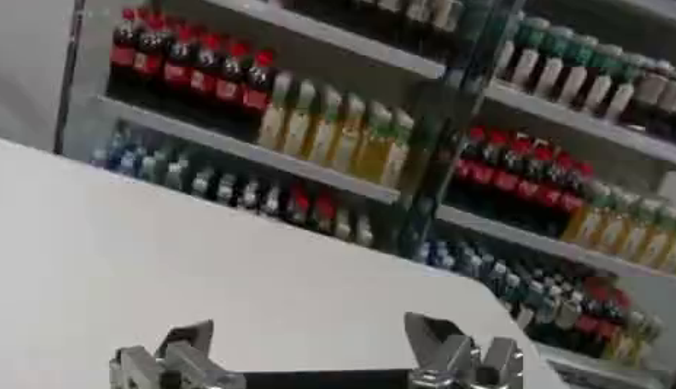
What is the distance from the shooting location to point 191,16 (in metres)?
1.556

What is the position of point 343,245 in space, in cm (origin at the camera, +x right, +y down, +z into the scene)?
(0.6, 7.0, 65.6)

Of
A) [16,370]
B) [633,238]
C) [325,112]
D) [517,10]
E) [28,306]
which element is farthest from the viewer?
[633,238]

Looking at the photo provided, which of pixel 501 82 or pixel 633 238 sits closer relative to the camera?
pixel 501 82

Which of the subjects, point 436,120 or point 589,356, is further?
point 589,356

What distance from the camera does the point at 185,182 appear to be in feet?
4.618

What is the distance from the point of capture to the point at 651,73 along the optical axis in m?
1.427

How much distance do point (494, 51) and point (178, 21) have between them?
875 millimetres

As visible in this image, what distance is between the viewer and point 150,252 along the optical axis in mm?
456

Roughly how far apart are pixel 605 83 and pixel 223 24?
45.20 inches

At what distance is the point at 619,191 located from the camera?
1.537m

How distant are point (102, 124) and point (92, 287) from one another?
1.550 metres

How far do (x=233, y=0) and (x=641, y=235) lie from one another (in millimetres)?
1384

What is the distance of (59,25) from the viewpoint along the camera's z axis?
1743 mm

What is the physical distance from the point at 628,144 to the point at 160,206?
1.344m

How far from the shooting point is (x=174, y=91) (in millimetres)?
1329

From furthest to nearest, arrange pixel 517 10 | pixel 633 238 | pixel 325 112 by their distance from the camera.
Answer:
pixel 633 238
pixel 325 112
pixel 517 10

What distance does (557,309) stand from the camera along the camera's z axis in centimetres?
154.0

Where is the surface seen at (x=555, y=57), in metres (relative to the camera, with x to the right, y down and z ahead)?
(0.589, -0.370, 1.384)

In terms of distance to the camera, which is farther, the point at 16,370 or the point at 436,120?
the point at 436,120

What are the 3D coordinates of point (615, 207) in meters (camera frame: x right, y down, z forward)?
(0.837, 0.042, 1.520)

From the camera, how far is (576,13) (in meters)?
1.470

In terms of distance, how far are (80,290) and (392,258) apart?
0.420 metres
